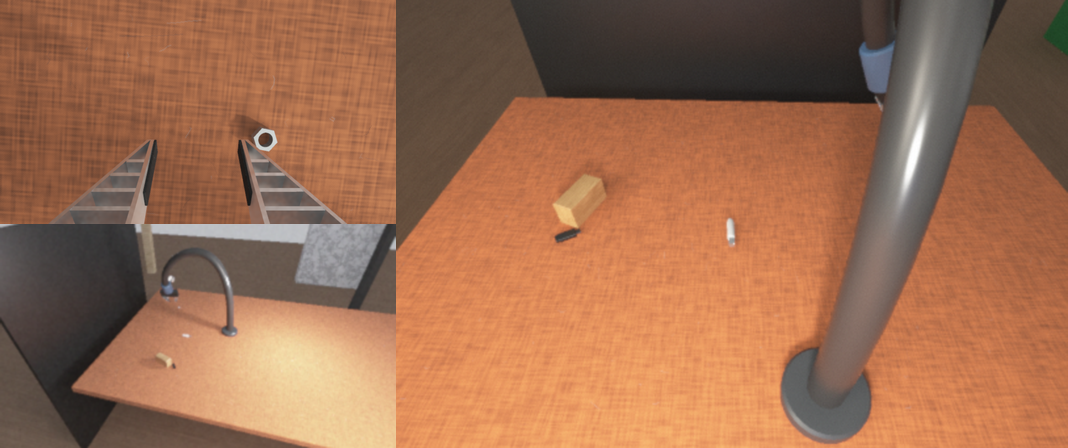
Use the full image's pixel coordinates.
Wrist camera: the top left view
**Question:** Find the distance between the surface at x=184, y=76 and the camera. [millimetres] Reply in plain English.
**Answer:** The surface at x=184, y=76 lies at roughly 160 millimetres from the camera.

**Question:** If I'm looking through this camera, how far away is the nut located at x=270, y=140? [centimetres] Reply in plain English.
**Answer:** From the lens, the nut located at x=270, y=140 is about 16.3 centimetres away.

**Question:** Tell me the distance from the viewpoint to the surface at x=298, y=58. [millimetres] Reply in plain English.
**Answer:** The surface at x=298, y=58 lies at roughly 163 millimetres from the camera.

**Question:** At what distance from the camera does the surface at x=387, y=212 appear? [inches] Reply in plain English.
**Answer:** The surface at x=387, y=212 lies at roughly 7.0 inches from the camera.

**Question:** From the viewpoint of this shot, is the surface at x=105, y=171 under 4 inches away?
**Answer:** nope

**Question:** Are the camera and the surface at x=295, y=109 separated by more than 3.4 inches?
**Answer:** yep

